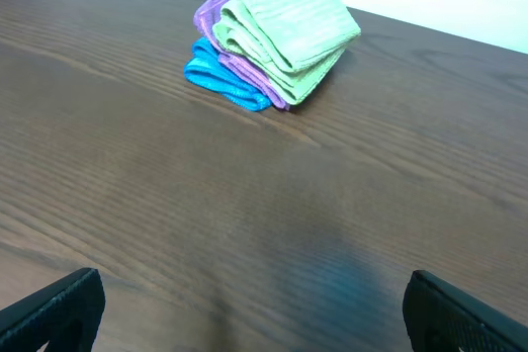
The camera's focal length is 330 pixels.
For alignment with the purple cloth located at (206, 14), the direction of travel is left.
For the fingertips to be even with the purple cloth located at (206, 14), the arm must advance 10.9 in.
